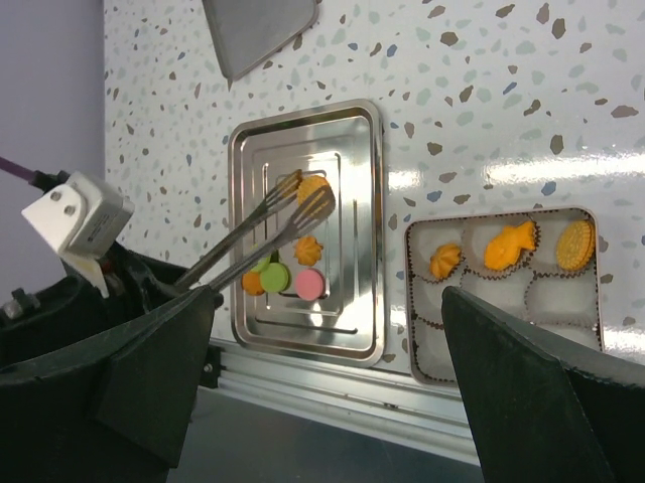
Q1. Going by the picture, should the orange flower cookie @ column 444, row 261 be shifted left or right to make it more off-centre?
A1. right

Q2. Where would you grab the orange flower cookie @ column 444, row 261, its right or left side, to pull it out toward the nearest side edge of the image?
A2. right

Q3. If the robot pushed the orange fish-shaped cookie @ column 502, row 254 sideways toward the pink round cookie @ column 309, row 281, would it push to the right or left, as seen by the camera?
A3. left

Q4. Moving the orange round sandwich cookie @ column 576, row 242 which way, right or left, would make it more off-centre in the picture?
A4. right

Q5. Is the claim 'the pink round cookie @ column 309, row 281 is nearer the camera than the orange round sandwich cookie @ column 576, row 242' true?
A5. no

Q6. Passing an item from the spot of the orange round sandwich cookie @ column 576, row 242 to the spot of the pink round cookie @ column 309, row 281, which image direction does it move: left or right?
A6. left

